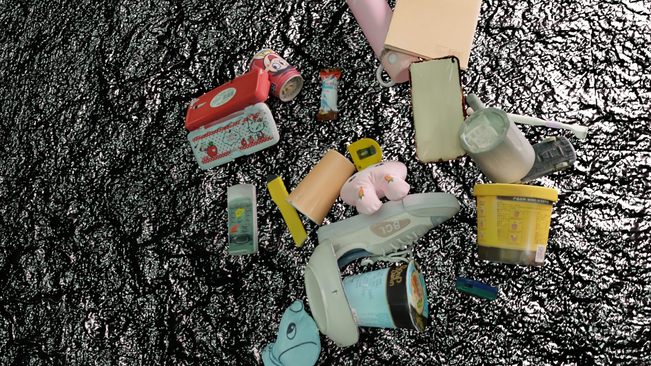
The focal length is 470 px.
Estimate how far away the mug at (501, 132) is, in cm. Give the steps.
Endpoints: (466, 97), (528, 173)
True size ≈ 15.3 cm
Size in the image = √((528 − 466)² + (173 − 97)²) = 98 px
Depth = focal length × true size ÷ size in the image = 470 × 15.3 ÷ 98 = 73.4 cm
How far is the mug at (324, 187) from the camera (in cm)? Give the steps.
Endpoints: (344, 156), (302, 214)
True size ≈ 12.7 cm
Size in the image = √((344 − 302)² + (214 − 156)²) = 72 px
Depth = focal length × true size ÷ size in the image = 470 × 12.7 ÷ 72 = 82.9 cm
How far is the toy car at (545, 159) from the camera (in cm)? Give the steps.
Endpoints: (515, 182), (575, 160)
True size ≈ 10.3 cm
Size in the image = √((575 − 515)² + (182 − 160)²) = 64 px
Depth = focal length × true size ÷ size in the image = 470 × 10.3 ÷ 64 = 75.6 cm
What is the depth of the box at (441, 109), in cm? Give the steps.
Endpoints: (433, 59), (443, 161)
True size ≈ 16.9 cm
Size in the image = √((443 − 433)² + (161 − 59)²) = 102 px
Depth = focal length × true size ÷ size in the image = 470 × 16.9 ÷ 102 = 77.9 cm
